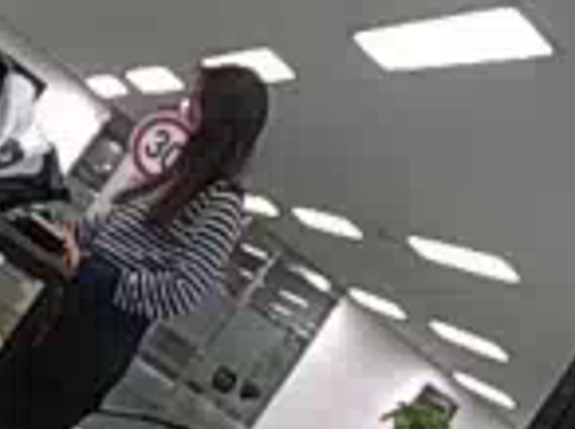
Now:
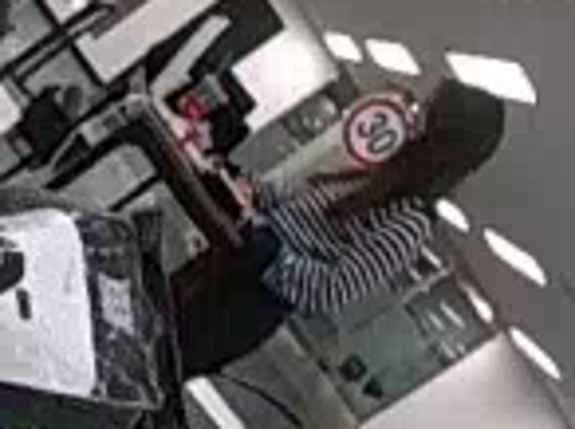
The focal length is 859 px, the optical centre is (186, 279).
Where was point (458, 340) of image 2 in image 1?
[307, 318]
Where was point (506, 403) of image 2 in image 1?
[369, 359]
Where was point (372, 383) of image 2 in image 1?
[246, 387]
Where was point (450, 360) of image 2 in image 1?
[307, 338]
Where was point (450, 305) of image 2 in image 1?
[288, 289]
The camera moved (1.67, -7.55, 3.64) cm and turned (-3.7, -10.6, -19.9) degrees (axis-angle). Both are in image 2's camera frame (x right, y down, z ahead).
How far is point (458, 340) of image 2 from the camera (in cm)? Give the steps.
Same point in image 1: (307, 318)
Lens distortion: small
With the camera's turn undone = (307, 318) rotated by (3.7, 10.6, 19.9) degrees = (460, 333)
Shift in y = 333 - 340 = -7 px, too small to triangulate
Estimated depth: about 644.0 cm
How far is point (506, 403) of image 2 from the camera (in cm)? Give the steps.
Same point in image 1: (369, 359)
Lens distortion: small
With the camera's turn undone = (369, 359) rotated by (3.7, 10.6, 19.9) degrees = (508, 396)
Shift in y = 396 - 403 = -7 px, too small to triangulate
Estimated depth: about 644.5 cm
